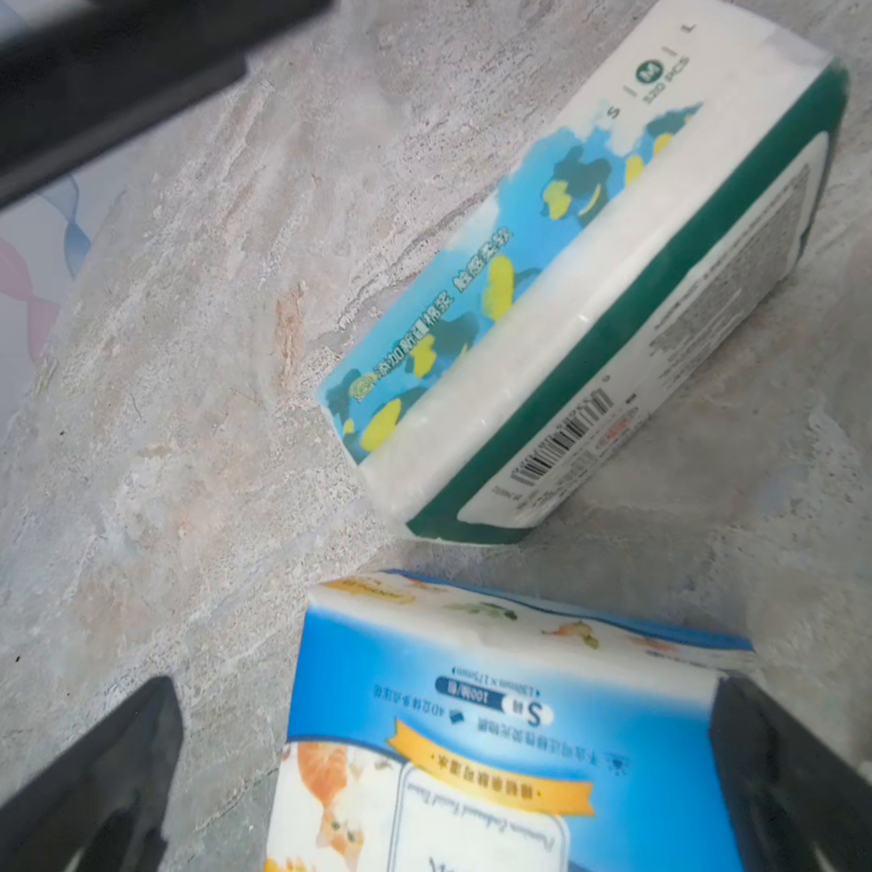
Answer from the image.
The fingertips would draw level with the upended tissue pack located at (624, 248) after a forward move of 76 mm.
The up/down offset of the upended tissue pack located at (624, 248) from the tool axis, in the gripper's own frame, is 59 mm up.
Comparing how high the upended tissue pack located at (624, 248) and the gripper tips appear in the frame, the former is higher.
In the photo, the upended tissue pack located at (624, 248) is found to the right of the gripper.
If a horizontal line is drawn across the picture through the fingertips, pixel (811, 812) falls below it.
